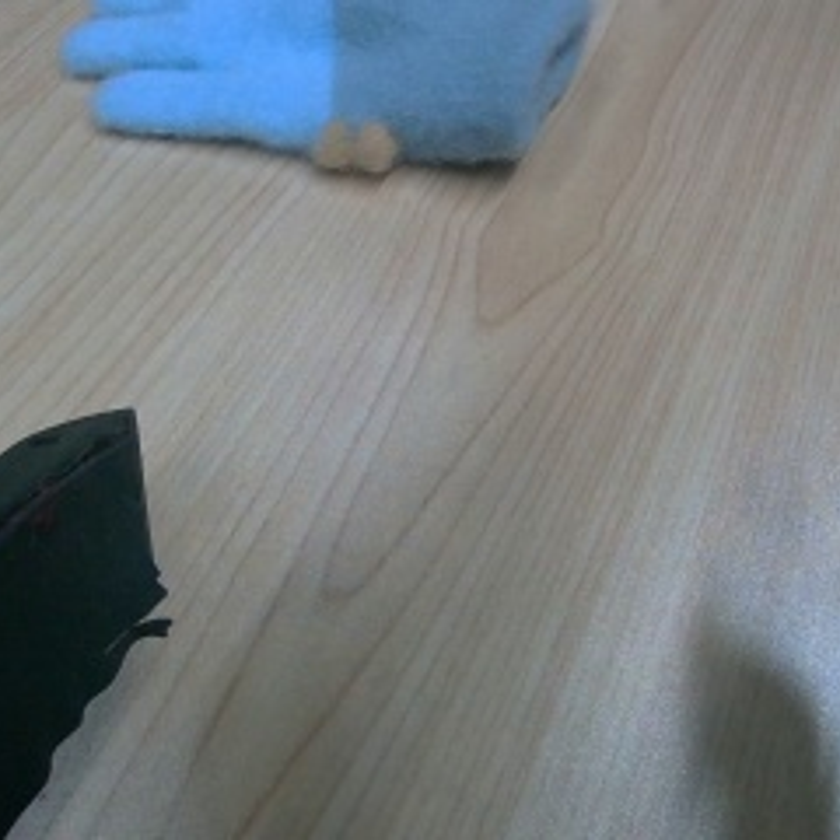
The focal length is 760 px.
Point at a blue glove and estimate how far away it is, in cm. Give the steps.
Pixel: (358, 82)
Edge pixels: (103, 85), (565, 85)
Apparent size = 565 - 103 = 462 px
Actual size ≈ 10.9 cm
Distance = focal length * actual size / apparent size = 760 * 10.9 / 462 = 17.9 cm
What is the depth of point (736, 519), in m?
0.119
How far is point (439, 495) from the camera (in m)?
0.123
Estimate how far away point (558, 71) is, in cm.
17.5
